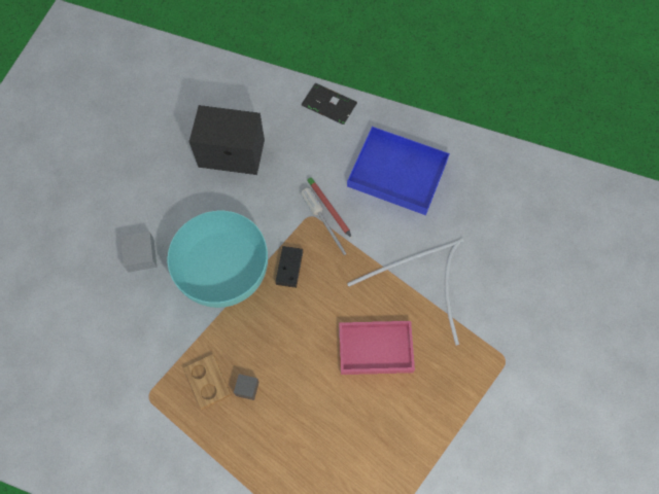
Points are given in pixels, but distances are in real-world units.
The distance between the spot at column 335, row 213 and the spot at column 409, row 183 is 13.7cm.
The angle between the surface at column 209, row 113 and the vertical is 90°.
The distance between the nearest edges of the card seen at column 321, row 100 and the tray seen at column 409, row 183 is 4.8cm.
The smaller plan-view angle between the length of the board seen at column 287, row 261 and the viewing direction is 8°.
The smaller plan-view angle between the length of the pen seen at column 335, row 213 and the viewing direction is 34°.
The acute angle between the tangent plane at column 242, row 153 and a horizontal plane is 89°.
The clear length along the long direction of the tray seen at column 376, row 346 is 10.0cm.
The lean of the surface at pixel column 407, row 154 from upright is 90°.
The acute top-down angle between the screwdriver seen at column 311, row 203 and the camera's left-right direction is 60°.
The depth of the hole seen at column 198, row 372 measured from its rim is 1.0cm.
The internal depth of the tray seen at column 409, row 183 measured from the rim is 1.9cm.
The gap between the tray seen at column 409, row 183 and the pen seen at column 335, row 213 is 4.1cm.
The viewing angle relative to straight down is 22°.
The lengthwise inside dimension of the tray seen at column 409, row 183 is 13.6cm.
